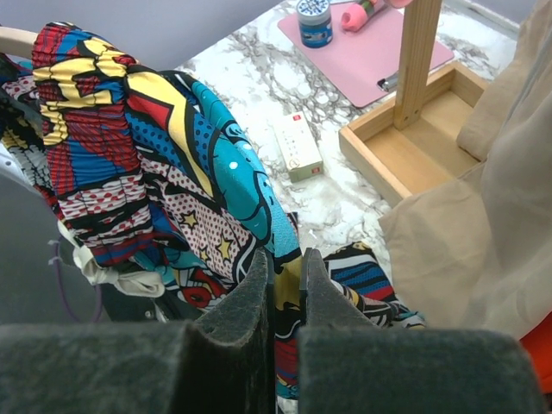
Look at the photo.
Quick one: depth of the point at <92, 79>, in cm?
Roughly 15.7 centimetres.
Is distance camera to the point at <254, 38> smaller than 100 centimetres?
Yes.
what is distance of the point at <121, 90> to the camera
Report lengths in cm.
Roughly 15.6 centimetres.
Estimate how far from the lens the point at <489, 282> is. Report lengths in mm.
Roughly 310 millimetres.
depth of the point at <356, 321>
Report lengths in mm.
Roughly 79 millimetres.
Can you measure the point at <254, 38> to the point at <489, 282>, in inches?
Roughly 26.9 inches.
